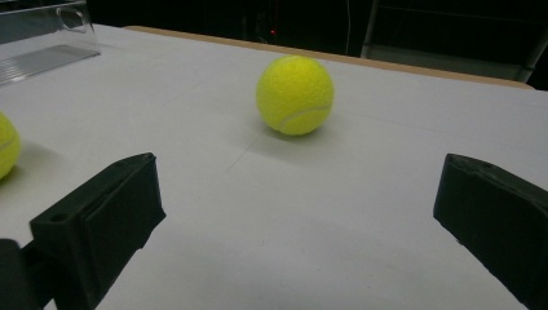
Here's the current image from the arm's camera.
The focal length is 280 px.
* **estimated depth of point column 415, row 48:** 1.39 meters
* **point column 424, row 57 camera depth:** 1.39 meters
* **depth separation point column 266, row 119 to point column 500, row 44:** 1.01 meters
* **point column 184, row 178 compared to point column 521, row 27, nearer:** Point column 184, row 178
* **range to point column 455, row 30:** 1.28 meters
* **estimated 3D distance, point column 455, row 30 to point column 500, row 44:** 0.20 meters
